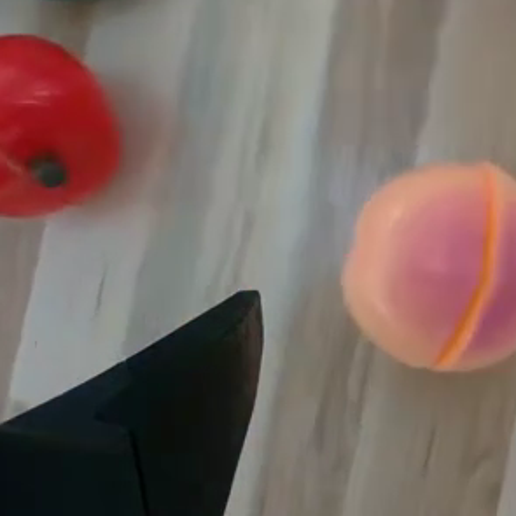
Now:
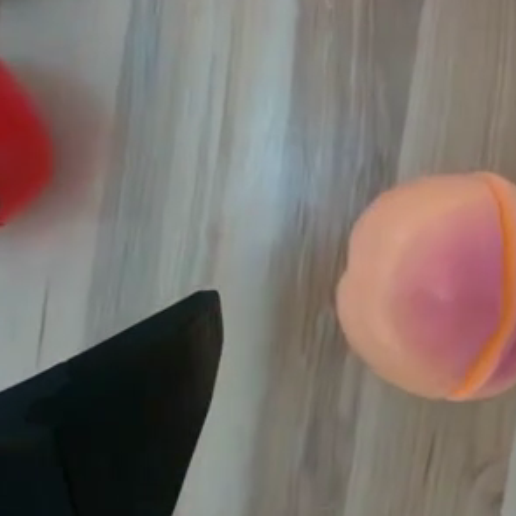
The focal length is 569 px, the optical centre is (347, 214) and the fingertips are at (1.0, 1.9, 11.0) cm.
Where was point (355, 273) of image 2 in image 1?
[359, 250]
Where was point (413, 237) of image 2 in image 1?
[410, 212]
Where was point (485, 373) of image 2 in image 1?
[463, 341]
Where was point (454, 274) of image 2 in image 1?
[441, 250]
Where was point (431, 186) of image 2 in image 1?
[429, 172]
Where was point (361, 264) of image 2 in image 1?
[364, 241]
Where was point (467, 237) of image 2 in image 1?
[455, 215]
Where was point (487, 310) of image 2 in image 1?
[467, 283]
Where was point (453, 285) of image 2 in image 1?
[440, 261]
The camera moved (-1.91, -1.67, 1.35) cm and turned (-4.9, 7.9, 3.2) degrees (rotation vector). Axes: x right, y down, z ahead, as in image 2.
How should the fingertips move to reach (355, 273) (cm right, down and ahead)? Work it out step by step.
In image 1: (359, 250)
Lens distortion: small
Corrected for the turn = (359, 250) rotated by (4.9, -7.9, -3.2) degrees = (281, 203)
Shift in x = 281 − 355 = -74 px
Pixels from centre = 281 − 347 = -66 px
Depth = (focal length × move right − pixels from centre × move ahead) / shift = (569 × (-1.91) − (-66) × 1.35) / (-74) = (-1086.79 − (-89.1)) / (-74) = -997.69 / (-74) = 13.5 cm
Right of the camera = (x − centre x) × depth / focal length = (355 − 347) × 13.5 / 569 = 0.2 cm
Down from the camera = (y − centre y) × depth / focal length = (273 − 214) × 13.5 / 569 = 1.4 cm
From the fingertips = (right, down, depth) − fingertips = (0.2, 1.4, 13.5) − (1.0, 1.9, 11.0) = (-0.8, -0.5, 2.5) cm
Between the fingers? no
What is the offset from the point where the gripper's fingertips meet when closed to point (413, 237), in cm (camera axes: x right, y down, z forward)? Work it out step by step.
In image 1: (410, 212)
Lens distortion: small
Corrected for the turn = (410, 212) rotated by (4.9, -7.9, -3.2) degrees = (330, 162)
Shift in x = 330 − 413 = -83 px
Pixels from centre = 330 − 347 = -17 px
Depth = (focal length × move right − pixels from centre × move ahead) / shift = (569 × (-1.91) − (-17) × 1.35) / (-83) = (-1086.79 − (-22.95)) / (-83) = -1063.84 / (-83) = 12.8 cm
Right of the camera = (x − centre x) × depth / focal length = (413 − 347) × 12.8 / 569 = 1.5 cm
Down from the camera = (y − centre y) × depth / focal length = (237 − 214) × 12.8 / 569 = 0.5 cm
From the fingertips = (right, down, depth) − fingertips = (1.5, 0.5, 12.8) − (1.0, 1.9, 11.0) = (0.5, -1.4, 1.8) cm
Between the fingers? no
